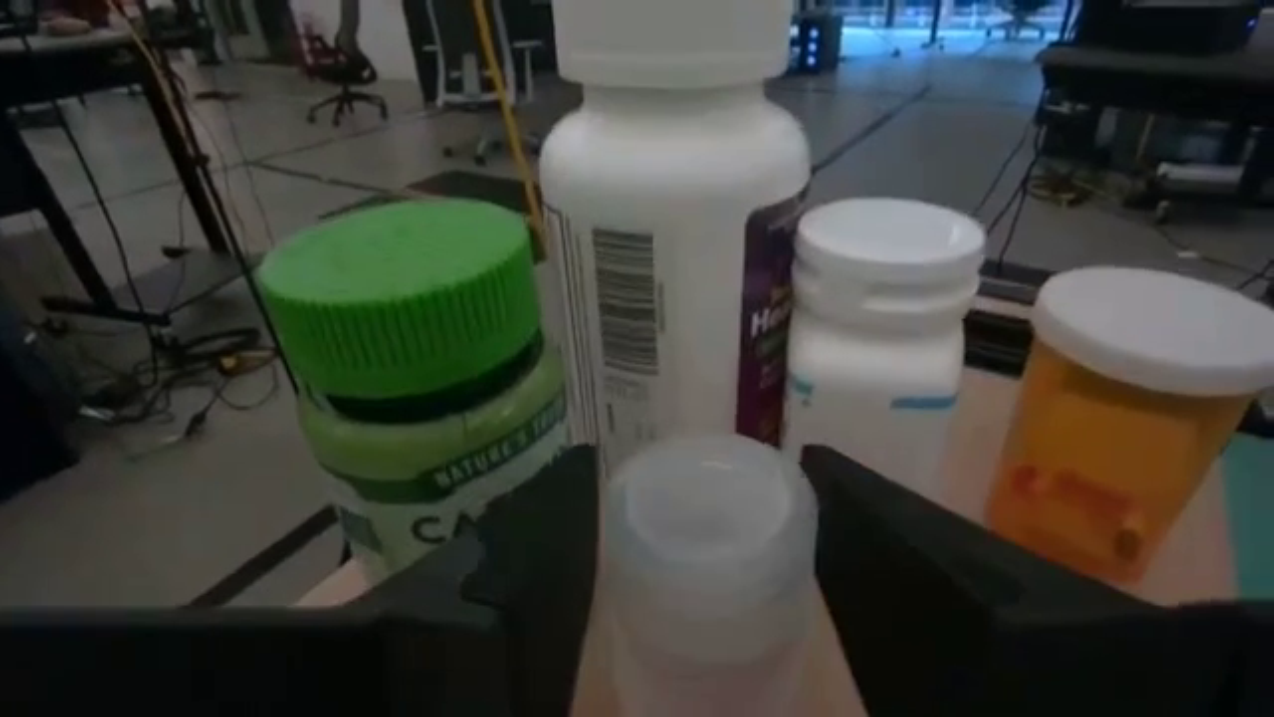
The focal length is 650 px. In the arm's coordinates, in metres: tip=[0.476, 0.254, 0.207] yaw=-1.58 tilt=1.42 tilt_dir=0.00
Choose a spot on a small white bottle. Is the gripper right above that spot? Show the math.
Small white bottle: pixel (709, 548)
Spot straight below the gripper: (701, 477)
Error right in the picture ~ -0.001 m
Error up in the picture ~ -0.019 m
Picture right, in the arm's axes = (cos(yaw), sin(yaw)) = (cos(-1.58), sin(-1.58)) = (-0.009, -1.000)
Picture up, in the arm's axes = (-sin(yaw), cos(yaw)) = (1.000, -0.009)
Move = error right * picture right + error up * picture up = -0.001 * (-0.009, -1.000) + (-0.019) * (1.000, -0.009) = (-0.019, 0.001) m
Target = tip + move = (0.476, 0.254) + (-0.019, 0.001) = (0.457, 0.255) m
Length of the move = sqrt((-0.019)**2 + 0.001**2) = 0.019 m
Lined up (within 0.02 m)? 0.019 < 0.02, so yes
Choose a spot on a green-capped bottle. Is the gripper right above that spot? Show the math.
Green-capped bottle: pixel (417, 379)
Spot straight below the gripper: (701, 477)
Error right in the picture ~ -0.044 m
Error up in the picture ~ -0.001 m
Picture right, in the arm's axes = (cos(yaw), sin(yaw)) = (cos(-1.58), sin(-1.58)) = (-0.009, -1.000)
Picture up, in the arm's axes = (-sin(yaw), cos(yaw)) = (1.000, -0.009)
Move = error right * picture right + error up * picture up = -0.044 * (-0.009, -1.000) + (-0.001) * (1.000, -0.009) = (-0.001, 0.044) m
Target = tip + move = (0.476, 0.254) + (-0.001, 0.044) = (0.475, 0.298) m
Length of the move = sqrt((-0.001)**2 + 0.044**2) = 0.044 m
Lined up (within 0.02 m)? 0.044 >= 0.02, so no
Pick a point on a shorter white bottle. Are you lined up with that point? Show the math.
Shorter white bottle: pixel (888, 327)
Spot straight below the gripper: (701, 477)
Error right in the picture ~ 0.042 m
Error up in the picture ~ 0.034 m
Picture right, in the arm's axes = (cos(yaw), sin(yaw)) = (cos(-1.58), sin(-1.58)) = (-0.009, -1.000)
Picture up, in the arm's axes = (-sin(yaw), cos(yaw)) = (1.000, -0.009)
Move = error right * picture right + error up * picture up = 0.042 * (-0.009, -1.000) + 0.034 * (1.000, -0.009) = (0.034, -0.042) m
Target = tip + move = (0.476, 0.254) + (0.034, -0.042) = (0.510, 0.212) m
Length of the move = sqrt(0.034**2 + (-0.042)**2) = 0.054 m
Lined up (within 0.02 m)? 0.054 >= 0.02, so no
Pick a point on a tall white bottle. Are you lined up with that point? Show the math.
Tall white bottle: pixel (667, 259)
Spot straight below the gripper: (701, 477)
Error right in the picture ~ -0.003 m
Error up in the picture ~ 0.044 m
Picture right, in the arm's axes = (cos(yaw), sin(yaw)) = (cos(-1.58), sin(-1.58)) = (-0.009, -1.000)
Picture up, in the arm's axes = (-sin(yaw), cos(yaw)) = (1.000, -0.009)
Move = error right * picture right + error up * picture up = -0.003 * (-0.009, -1.000) + 0.044 * (1.000, -0.009) = (0.044, 0.003) m
Target = tip + move = (0.476, 0.254) + (0.044, 0.003) = (0.520, 0.257) m
Length of the move = sqrt(0.044**2 + 0.003**2) = 0.044 m
Lined up (within 0.02 m)? 0.044 >= 0.02, so no
